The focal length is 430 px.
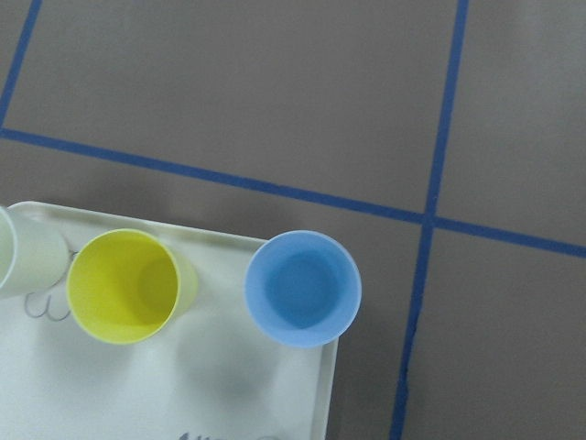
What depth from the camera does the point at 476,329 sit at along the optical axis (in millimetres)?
345

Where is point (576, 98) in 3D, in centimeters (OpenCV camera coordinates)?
(24.5, -10.7, 36.7)

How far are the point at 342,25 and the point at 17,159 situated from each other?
320 mm

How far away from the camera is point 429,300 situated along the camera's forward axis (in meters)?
0.350

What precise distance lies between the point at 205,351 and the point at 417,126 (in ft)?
0.859

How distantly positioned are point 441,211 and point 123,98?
30.1cm

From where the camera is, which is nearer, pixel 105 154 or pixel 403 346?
pixel 403 346

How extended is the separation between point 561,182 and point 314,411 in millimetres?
279

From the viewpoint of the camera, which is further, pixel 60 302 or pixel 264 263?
pixel 60 302

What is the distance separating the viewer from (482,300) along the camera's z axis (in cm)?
34.8

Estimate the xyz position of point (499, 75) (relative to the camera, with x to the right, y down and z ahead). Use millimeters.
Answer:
(181, -129, 374)

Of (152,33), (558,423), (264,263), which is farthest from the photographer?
(152,33)

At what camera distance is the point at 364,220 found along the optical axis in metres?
0.361

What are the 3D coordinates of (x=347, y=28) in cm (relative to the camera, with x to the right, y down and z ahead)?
(4.9, -17.6, 38.7)

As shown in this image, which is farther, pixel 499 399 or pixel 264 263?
pixel 499 399

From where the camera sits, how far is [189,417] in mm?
345

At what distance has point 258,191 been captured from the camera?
0.370 metres

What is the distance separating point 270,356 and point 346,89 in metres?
0.239

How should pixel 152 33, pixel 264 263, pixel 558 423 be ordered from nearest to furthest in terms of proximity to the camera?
pixel 264 263
pixel 558 423
pixel 152 33

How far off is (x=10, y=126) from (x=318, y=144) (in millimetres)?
284

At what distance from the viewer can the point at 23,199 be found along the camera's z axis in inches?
14.96

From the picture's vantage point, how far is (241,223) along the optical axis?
0.366 m

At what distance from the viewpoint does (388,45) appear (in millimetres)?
383
